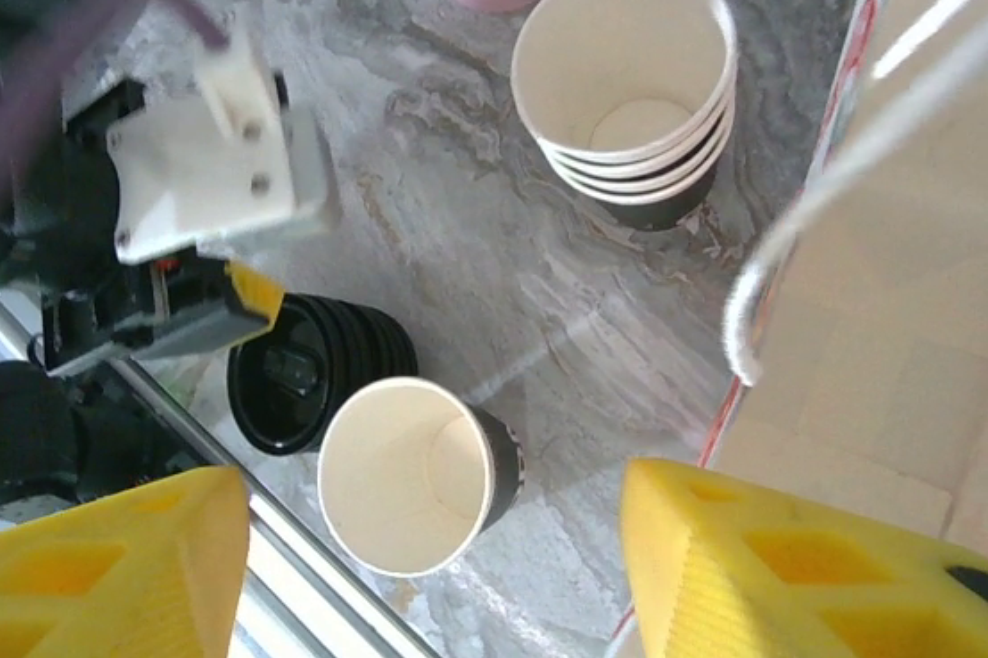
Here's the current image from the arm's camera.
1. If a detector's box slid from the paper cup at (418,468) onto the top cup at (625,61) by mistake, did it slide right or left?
right
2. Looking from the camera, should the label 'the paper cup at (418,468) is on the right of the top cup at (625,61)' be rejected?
yes
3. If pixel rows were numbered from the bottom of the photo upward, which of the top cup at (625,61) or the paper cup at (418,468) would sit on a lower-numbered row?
the paper cup
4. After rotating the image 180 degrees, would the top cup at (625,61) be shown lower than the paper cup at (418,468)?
yes
